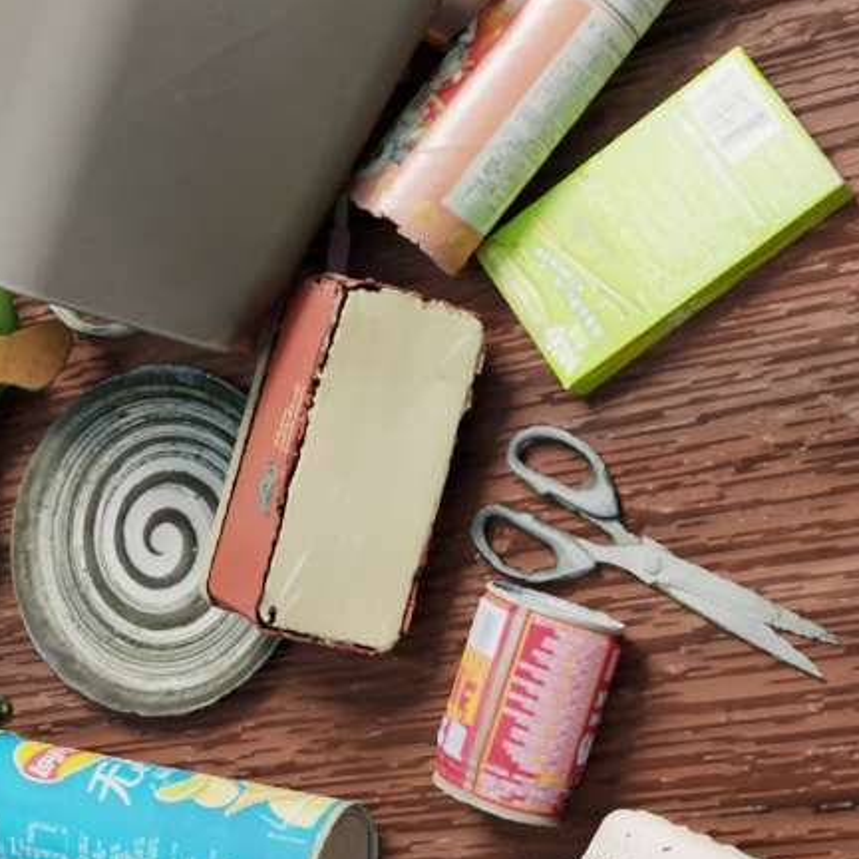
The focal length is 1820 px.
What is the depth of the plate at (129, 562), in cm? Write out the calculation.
Opposite edges: (146, 365), (146, 717)
Real size ≈ 18.2 cm
Size in the image = 717 - 365 = 352 px
Distance from the camera = focal length · real size / size in the image = 1820 · 18.2 / 352 = 94.1 cm
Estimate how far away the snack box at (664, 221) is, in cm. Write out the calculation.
Opposite edges: (522, 325), (797, 118)
Real size ≈ 16.0 cm
Size in the image = √((797 - 522)² + (325 - 118)²) = 344 px
Distance from the camera = focal length · real size / size in the image = 1820 · 16.0 / 344 = 84.7 cm
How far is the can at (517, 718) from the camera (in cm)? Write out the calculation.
Opposite edges: (559, 598), (491, 814)
Real size ≈ 10.1 cm
Size in the image = √((559 - 491)² + (814 - 598)²) = 226 px
Distance from the camera = focal length · real size / size in the image = 1820 · 10.1 / 226 = 81.3 cm
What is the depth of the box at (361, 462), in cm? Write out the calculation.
Opposite edges: (388, 284), (288, 639)
Real size ≈ 17.2 cm
Size in the image = √((388 - 288)² + (639 - 284)²) = 369 px
Distance from the camera = focal length · real size / size in the image = 1820 · 17.2 / 369 = 84.8 cm
